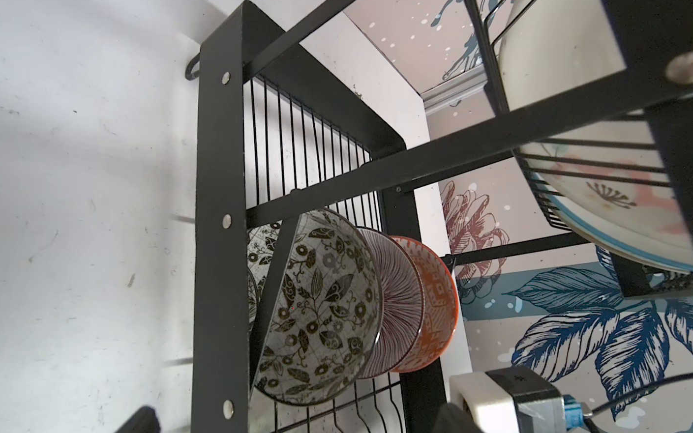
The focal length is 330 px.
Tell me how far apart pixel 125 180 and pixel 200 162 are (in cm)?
4.8

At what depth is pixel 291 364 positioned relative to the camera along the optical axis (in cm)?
22.4

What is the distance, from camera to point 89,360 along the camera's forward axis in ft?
0.517

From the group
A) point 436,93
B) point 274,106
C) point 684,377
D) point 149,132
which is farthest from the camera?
point 436,93

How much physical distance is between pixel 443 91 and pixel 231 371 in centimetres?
85.1

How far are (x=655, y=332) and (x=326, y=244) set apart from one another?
65.8cm

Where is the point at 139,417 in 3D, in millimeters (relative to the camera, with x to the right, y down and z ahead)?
(-54, 49, 78)

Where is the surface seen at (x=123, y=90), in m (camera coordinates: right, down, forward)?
(-0.152, -0.080, 0.208)

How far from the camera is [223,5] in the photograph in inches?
12.46

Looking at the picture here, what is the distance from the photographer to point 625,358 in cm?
63.7

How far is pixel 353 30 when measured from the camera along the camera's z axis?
0.582 m

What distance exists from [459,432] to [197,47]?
1.010 feet

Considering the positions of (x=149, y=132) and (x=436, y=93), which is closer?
(x=149, y=132)

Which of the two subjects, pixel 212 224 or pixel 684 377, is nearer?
pixel 212 224

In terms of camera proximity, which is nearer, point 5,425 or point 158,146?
point 5,425

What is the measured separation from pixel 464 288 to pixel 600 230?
65.1 centimetres

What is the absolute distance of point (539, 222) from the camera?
29.12 inches

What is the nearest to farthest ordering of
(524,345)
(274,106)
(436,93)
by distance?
(274,106), (524,345), (436,93)

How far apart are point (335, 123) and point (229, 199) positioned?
0.228 meters

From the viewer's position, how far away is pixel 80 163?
0.176 metres

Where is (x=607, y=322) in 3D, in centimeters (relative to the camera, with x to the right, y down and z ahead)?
(45.1, 17.7, 65.7)

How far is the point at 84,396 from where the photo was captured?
152 mm

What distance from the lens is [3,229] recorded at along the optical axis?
13.9 cm
